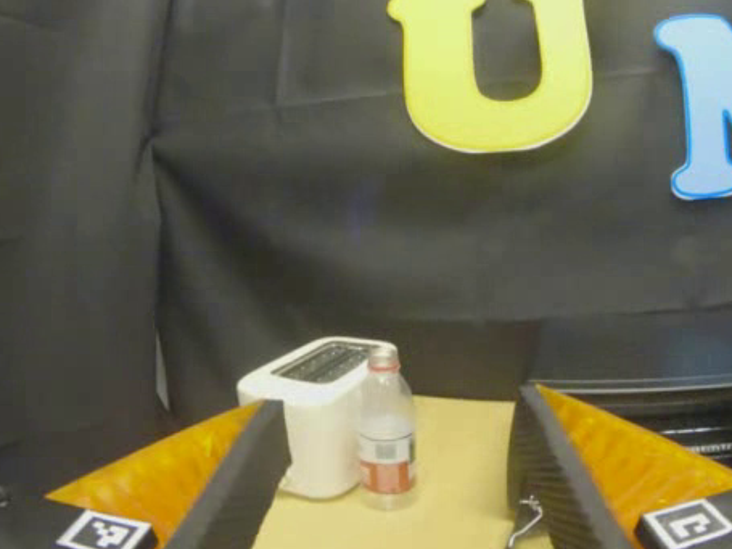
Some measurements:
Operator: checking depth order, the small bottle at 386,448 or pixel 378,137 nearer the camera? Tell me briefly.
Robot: The closer one is the small bottle at 386,448.
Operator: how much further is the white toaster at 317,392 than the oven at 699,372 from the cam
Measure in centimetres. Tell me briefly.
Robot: Looks like 15.8 cm.
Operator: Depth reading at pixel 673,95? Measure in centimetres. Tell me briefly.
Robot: 63.9 cm from the camera.
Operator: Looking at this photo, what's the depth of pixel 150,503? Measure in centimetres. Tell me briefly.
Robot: Around 9.8 cm.
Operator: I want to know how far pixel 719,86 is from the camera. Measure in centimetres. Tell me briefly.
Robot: 60.3 cm, roughly.
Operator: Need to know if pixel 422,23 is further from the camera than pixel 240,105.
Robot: no
